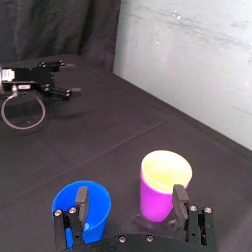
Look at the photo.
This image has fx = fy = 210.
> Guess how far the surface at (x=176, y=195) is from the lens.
around 17.1cm
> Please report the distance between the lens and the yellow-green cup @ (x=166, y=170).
around 27.1cm
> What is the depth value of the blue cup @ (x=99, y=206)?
around 26.3cm
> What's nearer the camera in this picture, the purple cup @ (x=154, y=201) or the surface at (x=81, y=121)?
the purple cup @ (x=154, y=201)
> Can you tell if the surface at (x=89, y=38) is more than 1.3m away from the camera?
no
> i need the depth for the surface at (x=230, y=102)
around 73.1cm
